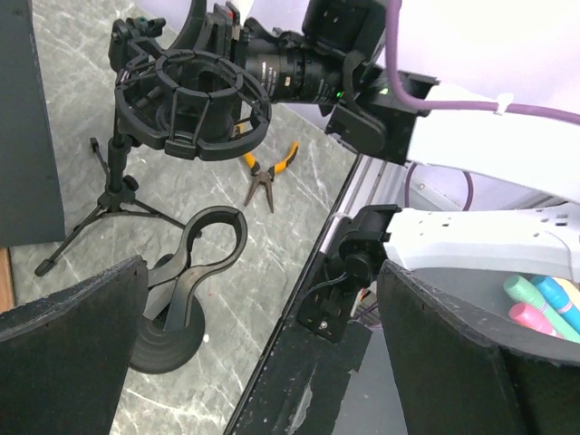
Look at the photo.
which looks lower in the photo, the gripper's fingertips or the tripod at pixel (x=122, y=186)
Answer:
the gripper's fingertips
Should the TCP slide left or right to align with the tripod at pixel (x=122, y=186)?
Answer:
left
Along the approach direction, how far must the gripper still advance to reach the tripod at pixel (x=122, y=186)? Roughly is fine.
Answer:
23 centimetres
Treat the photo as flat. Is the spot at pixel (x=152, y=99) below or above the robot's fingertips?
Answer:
above
